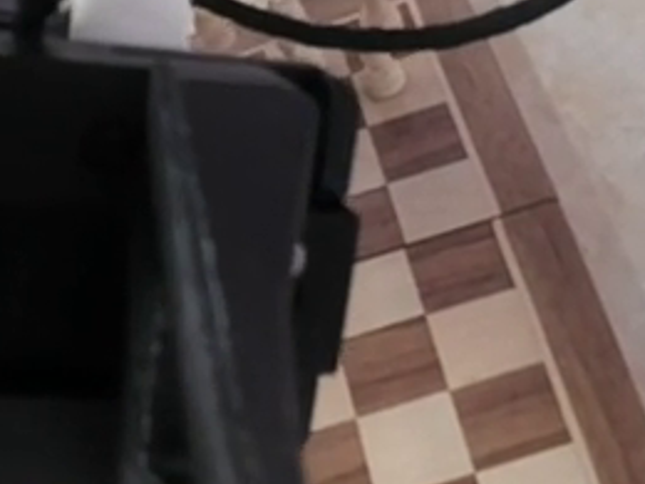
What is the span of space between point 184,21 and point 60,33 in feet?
0.063

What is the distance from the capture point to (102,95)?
165mm

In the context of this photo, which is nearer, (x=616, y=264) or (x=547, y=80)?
(x=616, y=264)

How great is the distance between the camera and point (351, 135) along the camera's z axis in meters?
0.194

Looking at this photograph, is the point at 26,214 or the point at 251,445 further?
the point at 26,214

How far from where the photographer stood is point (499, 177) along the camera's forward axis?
443mm

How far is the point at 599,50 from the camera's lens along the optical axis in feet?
1.643

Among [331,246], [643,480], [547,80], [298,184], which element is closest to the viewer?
[298,184]

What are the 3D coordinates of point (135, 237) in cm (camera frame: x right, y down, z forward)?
(-2.6, -0.1, 17.4)

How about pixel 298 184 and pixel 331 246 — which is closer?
pixel 298 184

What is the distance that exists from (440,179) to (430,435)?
0.100 metres

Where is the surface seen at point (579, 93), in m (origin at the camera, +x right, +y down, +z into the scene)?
(0.101, -0.058, 0.491)

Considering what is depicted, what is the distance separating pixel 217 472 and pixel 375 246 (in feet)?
1.053

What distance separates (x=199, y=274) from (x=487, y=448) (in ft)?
0.866

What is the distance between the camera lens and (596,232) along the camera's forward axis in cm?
45.1

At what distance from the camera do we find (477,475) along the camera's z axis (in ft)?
1.248

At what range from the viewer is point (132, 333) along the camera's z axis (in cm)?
17.3

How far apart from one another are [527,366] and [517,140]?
0.303ft

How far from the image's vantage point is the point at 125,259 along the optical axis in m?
0.176

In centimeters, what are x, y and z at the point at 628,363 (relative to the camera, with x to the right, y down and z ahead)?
(9.5, 3.8, 38.9)

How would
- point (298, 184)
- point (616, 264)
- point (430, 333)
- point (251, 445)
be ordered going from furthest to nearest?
point (616, 264) → point (430, 333) → point (298, 184) → point (251, 445)

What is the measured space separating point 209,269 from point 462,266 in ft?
0.966

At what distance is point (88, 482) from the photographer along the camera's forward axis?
180 millimetres
